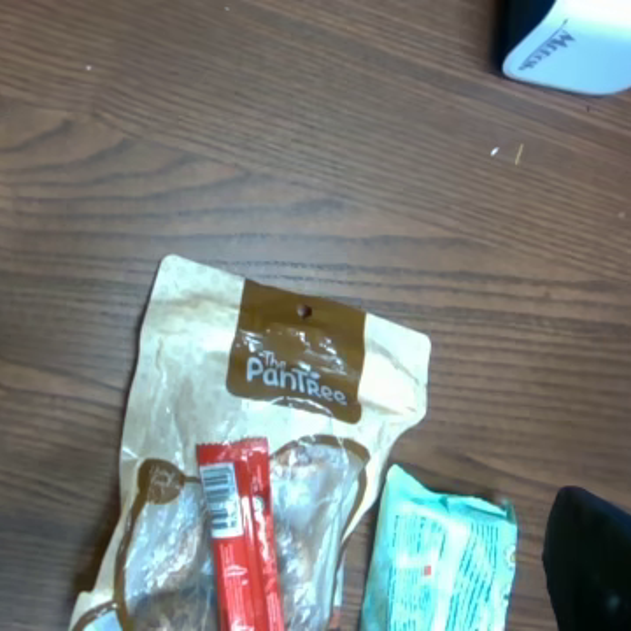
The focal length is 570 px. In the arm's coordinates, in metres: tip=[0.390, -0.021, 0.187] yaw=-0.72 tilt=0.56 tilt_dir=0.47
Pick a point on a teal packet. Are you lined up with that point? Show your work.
Teal packet: at (447, 535)
Where the gripper would land: (148, 411)
Gap right in the picture ≈ 0.029 m
Gap up in the picture ≈ 0.000 m
Picture right, in the arm's axes = (cos(yaw), sin(yaw)) = (cos(-0.72), sin(-0.72)) = (0.752, -0.659)
Picture up, in the arm's axes = (-sin(yaw), cos(yaw)) = (0.659, 0.752)
Move = gap right × picture right + gap up × picture up = 0.029 × (0.752, -0.659) + 0.000 × (0.659, 0.752) = (0.022, -0.019) m
New position = tip + move = (0.390, -0.021) + (0.022, -0.019) = (0.412, -0.040) m
Length of the move = √(0.022² + (-0.019)²) = 0.029 m
Lined up (within 0.02 m)? 0.029 ≥ 0.02, so no
